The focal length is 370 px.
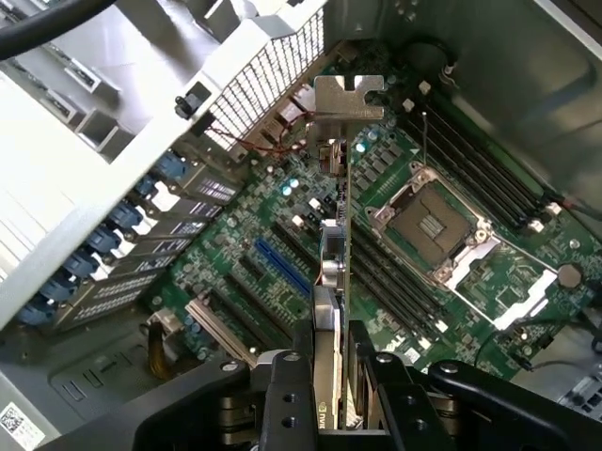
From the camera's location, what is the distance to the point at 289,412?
7.9cm

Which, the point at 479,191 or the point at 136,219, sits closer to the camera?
the point at 136,219

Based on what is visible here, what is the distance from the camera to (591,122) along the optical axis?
0.22 meters

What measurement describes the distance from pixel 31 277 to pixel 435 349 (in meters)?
0.30

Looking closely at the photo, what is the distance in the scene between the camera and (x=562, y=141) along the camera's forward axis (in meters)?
0.26

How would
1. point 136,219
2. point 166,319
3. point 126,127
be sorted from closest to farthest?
1. point 136,219
2. point 166,319
3. point 126,127

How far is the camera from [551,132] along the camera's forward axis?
0.26m

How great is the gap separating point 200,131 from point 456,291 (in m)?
0.23

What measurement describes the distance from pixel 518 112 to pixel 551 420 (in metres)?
0.25

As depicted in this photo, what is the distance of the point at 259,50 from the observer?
18.2cm

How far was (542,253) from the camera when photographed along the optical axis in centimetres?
31.4

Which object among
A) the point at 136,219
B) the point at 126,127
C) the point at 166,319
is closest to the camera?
the point at 136,219

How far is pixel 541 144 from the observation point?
0.28 m

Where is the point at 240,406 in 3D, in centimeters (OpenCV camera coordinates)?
(-1.6, 4.7, 9.8)

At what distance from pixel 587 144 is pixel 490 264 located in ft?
0.39

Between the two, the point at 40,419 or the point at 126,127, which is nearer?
the point at 40,419

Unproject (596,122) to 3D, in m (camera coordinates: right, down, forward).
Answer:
(0.177, -0.064, 0.219)

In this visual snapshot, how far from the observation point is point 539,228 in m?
0.30

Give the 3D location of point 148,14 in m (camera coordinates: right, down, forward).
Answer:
(-0.137, -0.194, 0.330)

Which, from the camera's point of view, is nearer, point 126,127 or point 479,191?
point 479,191

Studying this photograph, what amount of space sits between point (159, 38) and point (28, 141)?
0.17 metres

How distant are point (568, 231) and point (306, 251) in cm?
22.5

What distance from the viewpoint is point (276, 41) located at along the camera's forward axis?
18.9 cm
